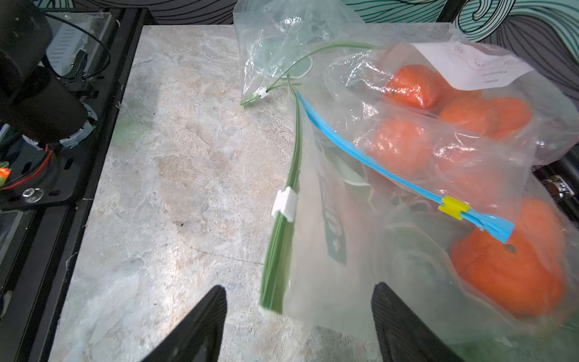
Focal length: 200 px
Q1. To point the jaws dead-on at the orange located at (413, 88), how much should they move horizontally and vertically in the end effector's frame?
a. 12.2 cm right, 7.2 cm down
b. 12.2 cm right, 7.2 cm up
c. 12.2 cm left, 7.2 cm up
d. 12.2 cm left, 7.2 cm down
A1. b

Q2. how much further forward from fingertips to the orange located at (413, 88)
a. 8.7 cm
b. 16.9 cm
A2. b

